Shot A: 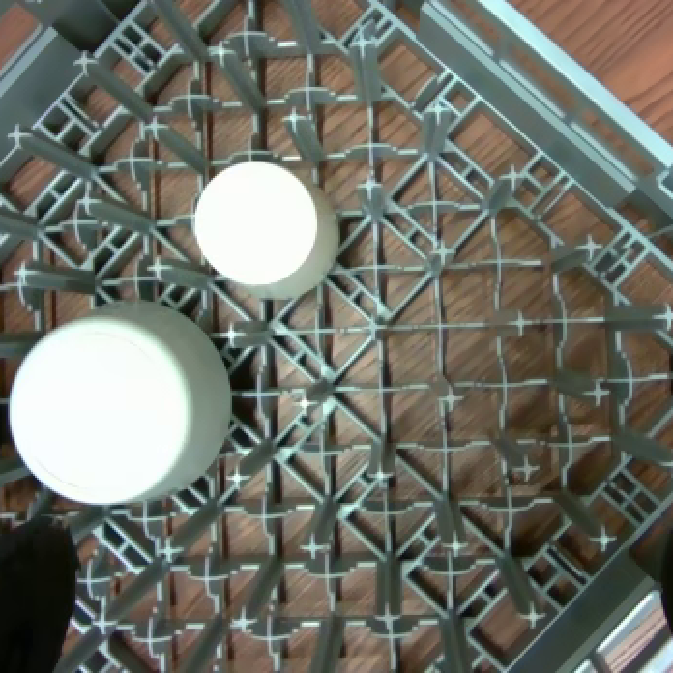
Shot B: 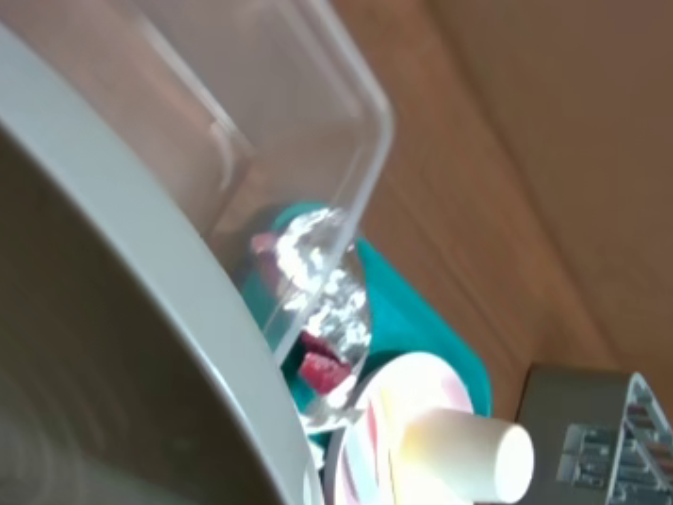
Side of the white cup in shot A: left.
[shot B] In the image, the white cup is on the right.
